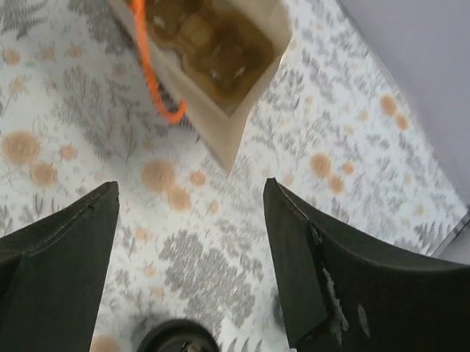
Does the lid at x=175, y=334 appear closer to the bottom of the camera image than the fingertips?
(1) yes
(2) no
1

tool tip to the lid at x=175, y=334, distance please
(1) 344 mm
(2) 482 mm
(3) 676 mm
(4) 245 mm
4

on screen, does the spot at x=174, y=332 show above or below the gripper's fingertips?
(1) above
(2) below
2

